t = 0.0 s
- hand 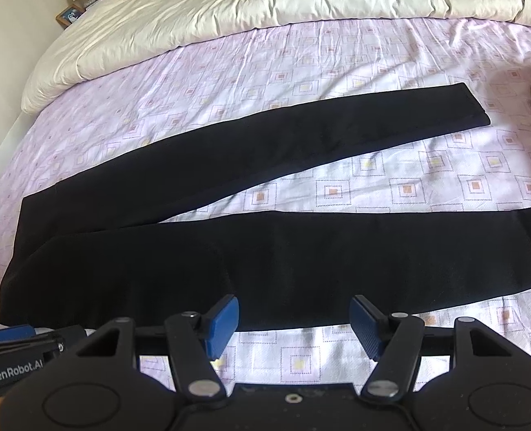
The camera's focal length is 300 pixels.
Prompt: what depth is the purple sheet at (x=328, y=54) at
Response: Roughly 44.9 centimeters from the viewpoint.

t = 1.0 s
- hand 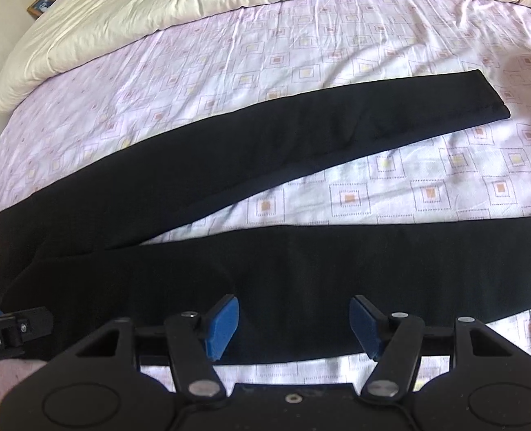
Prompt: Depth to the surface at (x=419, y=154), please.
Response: I'd say 28.0 centimeters.

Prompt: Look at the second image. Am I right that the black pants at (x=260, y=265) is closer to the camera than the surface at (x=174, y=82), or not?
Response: yep

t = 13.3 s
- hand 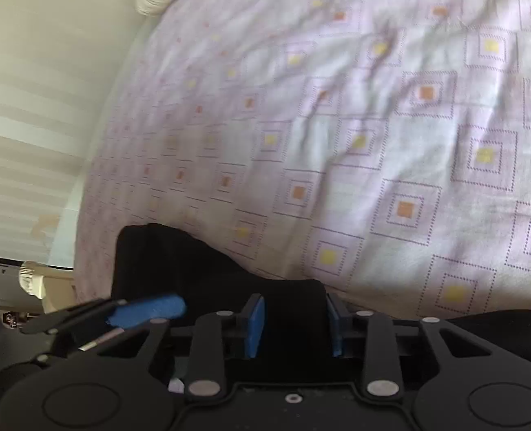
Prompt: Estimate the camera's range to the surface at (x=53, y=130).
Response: 106.6 centimeters from the camera.

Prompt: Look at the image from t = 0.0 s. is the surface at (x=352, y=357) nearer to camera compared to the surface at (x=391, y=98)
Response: yep

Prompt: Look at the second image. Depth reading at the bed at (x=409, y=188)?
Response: 27.0 centimeters or so.

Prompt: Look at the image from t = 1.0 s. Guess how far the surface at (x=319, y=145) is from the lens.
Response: Estimated at 30.4 centimeters.

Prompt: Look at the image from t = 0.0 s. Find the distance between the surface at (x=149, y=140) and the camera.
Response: 43.6 centimeters or so.

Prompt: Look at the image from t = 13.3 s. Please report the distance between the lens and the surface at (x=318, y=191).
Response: Around 21.9 centimeters.

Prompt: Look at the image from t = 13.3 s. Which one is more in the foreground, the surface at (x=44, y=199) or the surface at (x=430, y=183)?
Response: The surface at (x=430, y=183) is closest.

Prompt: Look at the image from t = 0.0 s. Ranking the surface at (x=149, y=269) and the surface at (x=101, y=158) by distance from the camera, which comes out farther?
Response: the surface at (x=101, y=158)

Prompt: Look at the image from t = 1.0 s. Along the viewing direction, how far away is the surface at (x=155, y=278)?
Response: That's 27.8 centimeters.

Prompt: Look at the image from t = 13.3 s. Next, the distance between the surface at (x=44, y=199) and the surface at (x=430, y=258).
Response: 150.7 centimeters or so.

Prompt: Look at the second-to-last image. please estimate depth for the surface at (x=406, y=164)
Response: Somewhere near 27.9 centimeters.

